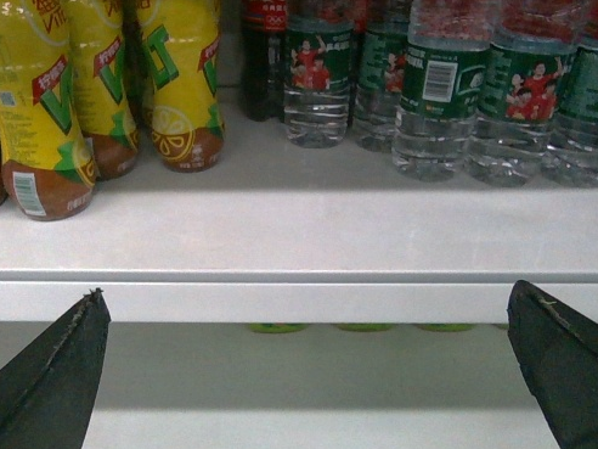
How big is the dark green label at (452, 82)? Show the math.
True size: about 6.0 cm
Endpoints: (404, 76), (480, 86)
Apparent size = sqrt((480 - 404)^2 + (86 - 76)^2) = 77 px
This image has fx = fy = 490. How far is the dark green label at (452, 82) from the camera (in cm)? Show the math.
Distance from the camera = focal length * true size / apparent size = 490 * 6.0 / 77 = 38.2 cm
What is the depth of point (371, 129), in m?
0.482
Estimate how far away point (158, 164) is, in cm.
46.5
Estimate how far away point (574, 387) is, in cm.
8.3
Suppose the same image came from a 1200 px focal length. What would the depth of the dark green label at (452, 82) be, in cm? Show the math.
Distance from the camera = focal length * true size / apparent size = 1200 * 6.0 / 77 = 93.5 cm
